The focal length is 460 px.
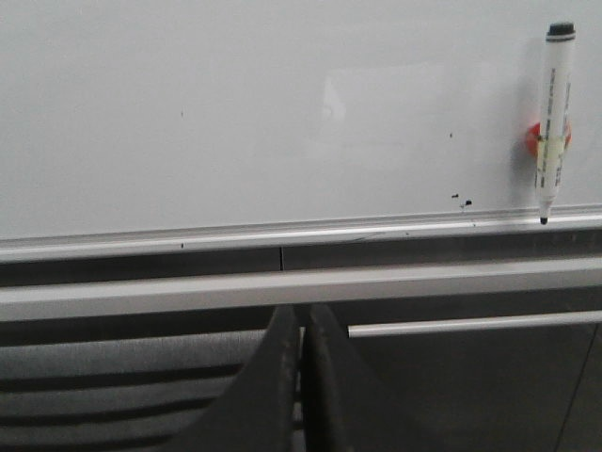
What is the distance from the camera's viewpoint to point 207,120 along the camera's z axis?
0.295 metres

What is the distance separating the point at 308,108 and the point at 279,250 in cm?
10.9

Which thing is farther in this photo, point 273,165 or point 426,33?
point 273,165

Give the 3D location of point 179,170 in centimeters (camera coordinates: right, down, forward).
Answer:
(-8.2, -2.4, 31.0)

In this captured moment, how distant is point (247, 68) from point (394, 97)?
9.4 cm

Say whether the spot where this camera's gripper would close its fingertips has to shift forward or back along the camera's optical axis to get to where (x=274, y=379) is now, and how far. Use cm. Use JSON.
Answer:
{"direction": "back", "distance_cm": 3.7}

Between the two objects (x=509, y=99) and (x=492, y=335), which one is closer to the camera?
(x=509, y=99)

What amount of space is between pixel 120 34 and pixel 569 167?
30.5cm

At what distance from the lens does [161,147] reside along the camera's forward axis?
0.301m

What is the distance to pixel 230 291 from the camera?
0.351 metres

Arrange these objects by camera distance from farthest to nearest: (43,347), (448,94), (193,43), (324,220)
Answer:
(43,347) → (324,220) → (448,94) → (193,43)

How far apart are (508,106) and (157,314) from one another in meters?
0.293

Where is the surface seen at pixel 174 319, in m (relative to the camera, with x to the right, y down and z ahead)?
(-0.100, 0.089, 0.368)

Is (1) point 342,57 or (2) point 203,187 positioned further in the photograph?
(2) point 203,187

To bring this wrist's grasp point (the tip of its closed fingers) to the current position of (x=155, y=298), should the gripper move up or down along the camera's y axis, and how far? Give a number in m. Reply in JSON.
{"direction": "down", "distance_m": 0.036}

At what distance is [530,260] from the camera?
0.371 metres

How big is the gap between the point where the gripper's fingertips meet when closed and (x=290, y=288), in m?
0.240

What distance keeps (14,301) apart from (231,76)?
0.756 feet

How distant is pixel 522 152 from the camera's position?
318mm

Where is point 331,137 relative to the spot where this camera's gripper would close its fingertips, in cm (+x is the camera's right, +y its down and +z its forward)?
(2.0, -7.9, 18.9)

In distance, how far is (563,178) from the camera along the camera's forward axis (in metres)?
0.331

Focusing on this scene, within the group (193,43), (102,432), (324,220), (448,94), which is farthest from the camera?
(102,432)

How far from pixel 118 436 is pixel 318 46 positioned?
36.2cm

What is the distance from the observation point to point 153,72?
280 millimetres

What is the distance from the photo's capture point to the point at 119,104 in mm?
288

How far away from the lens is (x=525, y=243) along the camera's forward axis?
358 millimetres

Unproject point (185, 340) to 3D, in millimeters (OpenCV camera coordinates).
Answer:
(-93, 107, 374)
